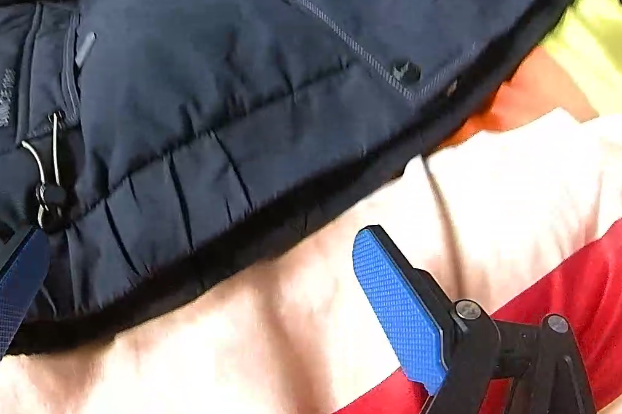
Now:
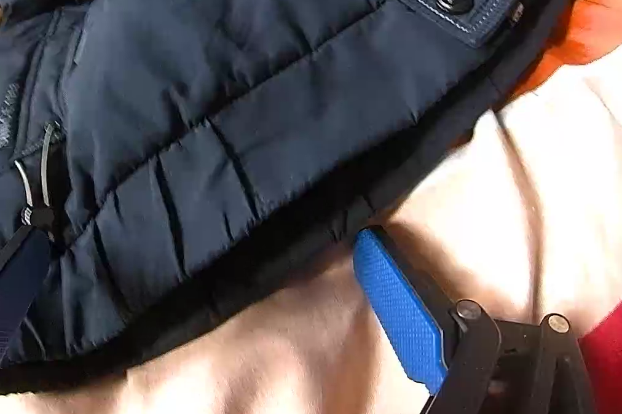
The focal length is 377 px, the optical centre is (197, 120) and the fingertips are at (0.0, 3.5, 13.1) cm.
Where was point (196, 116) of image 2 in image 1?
[204, 128]
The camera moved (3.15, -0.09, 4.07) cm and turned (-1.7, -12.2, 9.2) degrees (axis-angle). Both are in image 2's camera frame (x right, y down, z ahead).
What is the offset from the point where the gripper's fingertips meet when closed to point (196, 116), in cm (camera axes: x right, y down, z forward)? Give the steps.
Same point in image 1: (204, 128)
Lens distortion: small
With the camera's turn undone = (204, 128) rotated by (1.7, 12.2, -9.2) degrees = (286, 109)
Disparity in x = 286 − 196 = 90 px
Pixels from centre = 286 − 197 = 89 px
Depth = (focal length × move right − pixels from centre × move ahead) ÷ disparity = (377 × 3.15 − 89 × 4.07) ÷ 90 = (1187.55 − 362.23) ÷ 90 = 825.32 ÷ 90 = 9.2 cm
Right of the camera = (x − centre x) × depth ÷ focal length = (196 − 197) × 9.2 ÷ 377 = 0.0 cm
Down from the camera = (y − centre y) × depth ÷ focal length = (116 − 120) × 9.2 ÷ 377 = -0.1 cm
From the fingertips = (right, down, depth) − fingertips = (0.0, -0.1, 9.2) − (0.0, 3.5, 13.1) = (0.0, -3.6, -3.9) cm
Between the fingers? no
